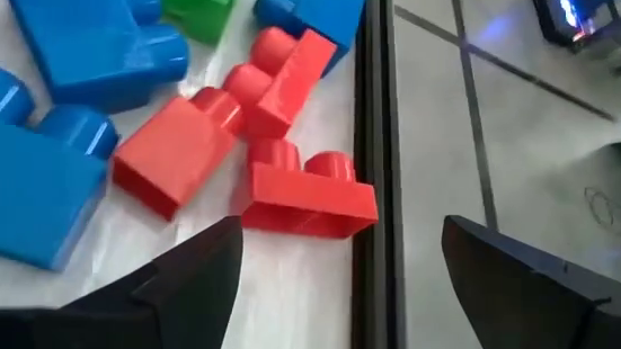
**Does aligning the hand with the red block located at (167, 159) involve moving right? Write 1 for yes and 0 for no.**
0

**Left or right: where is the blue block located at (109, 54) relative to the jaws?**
left

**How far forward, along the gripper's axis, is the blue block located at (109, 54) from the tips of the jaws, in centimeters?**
6

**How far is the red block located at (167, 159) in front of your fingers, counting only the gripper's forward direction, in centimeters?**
4

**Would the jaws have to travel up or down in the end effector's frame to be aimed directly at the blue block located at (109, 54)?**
up

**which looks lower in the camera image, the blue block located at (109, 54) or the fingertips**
the fingertips

